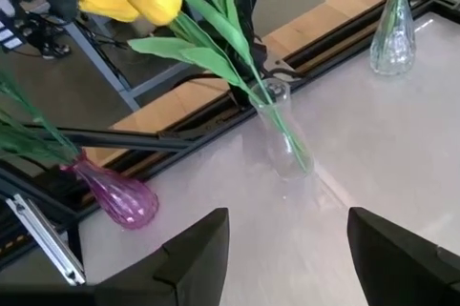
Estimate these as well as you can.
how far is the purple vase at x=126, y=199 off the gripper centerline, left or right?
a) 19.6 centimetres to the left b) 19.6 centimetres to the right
a) 19.6 centimetres to the left
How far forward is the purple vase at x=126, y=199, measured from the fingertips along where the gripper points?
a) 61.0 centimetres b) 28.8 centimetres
b) 28.8 centimetres
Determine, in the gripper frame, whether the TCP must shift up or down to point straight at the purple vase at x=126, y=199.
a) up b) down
b) down
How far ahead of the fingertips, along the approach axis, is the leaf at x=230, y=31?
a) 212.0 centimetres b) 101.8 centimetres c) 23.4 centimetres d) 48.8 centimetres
c) 23.4 centimetres
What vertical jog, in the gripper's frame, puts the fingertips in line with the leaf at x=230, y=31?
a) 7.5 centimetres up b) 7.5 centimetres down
a) 7.5 centimetres up
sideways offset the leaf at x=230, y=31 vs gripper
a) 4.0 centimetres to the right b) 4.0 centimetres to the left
b) 4.0 centimetres to the left
